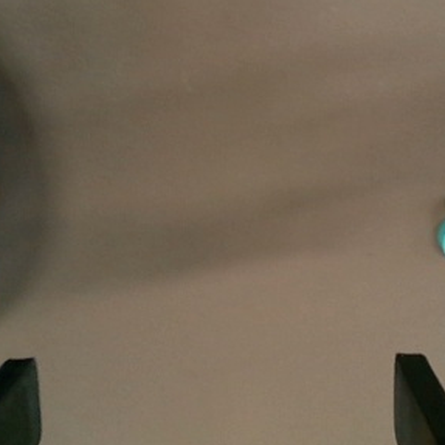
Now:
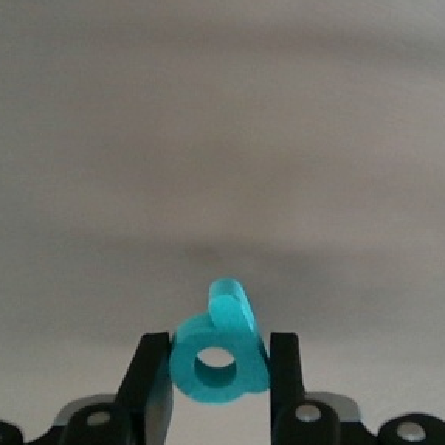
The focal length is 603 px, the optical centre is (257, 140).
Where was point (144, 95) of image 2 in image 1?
[334, 104]
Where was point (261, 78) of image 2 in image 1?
[404, 70]
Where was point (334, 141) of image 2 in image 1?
out of view
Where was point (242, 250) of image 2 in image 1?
[418, 183]
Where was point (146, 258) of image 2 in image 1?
[358, 207]
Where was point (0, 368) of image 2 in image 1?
[278, 311]
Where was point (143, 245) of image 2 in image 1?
[354, 199]
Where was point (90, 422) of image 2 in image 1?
on the gripper
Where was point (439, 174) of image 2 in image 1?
out of view
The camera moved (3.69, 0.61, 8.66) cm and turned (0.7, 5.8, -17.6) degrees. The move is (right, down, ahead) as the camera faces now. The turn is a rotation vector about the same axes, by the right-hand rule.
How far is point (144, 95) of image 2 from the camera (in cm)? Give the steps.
Same point in image 1: (334, 104)
Lens distortion: small
Corrected for the turn = (334, 104) rotated by (-0.7, -5.8, 17.6) degrees = (280, 127)
Parallax in x = 280 − 144 = 136 px
Pixels from centre = 280 − 257 = 23 px
Depth = (focal length × move right − pixels from centre × move ahead) ÷ parallax = (603 × 3.69 − 23 × 8.66) ÷ 136 = (2225.07 − 199.18) ÷ 136 = 2025.89 ÷ 136 = 14.9 cm
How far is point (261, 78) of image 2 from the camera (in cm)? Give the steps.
Same point in image 1: (404, 70)
Lens distortion: small
Corrected for the turn = (404, 70) rotated by (-0.7, -5.8, 17.6) degrees = (354, 116)
Parallax in x = 354 − 261 = 93 px
Pixels from centre = 354 − 257 = 97 px
Depth = (focal length × move right − pixels from centre × move ahead) ÷ parallax = (603 × 3.69 − 97 × 8.66) ÷ 93 = (2225.07 − 840.02) ÷ 93 = 1385.05 ÷ 93 = 14.9 cm
